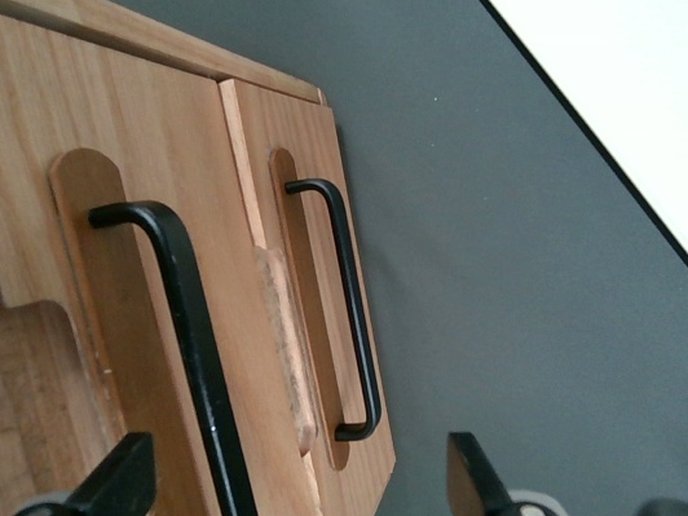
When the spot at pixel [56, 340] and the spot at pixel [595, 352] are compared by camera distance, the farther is the spot at pixel [595, 352].
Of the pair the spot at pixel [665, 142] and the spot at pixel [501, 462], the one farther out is the spot at pixel [501, 462].
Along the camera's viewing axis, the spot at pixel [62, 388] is 6 inches out.
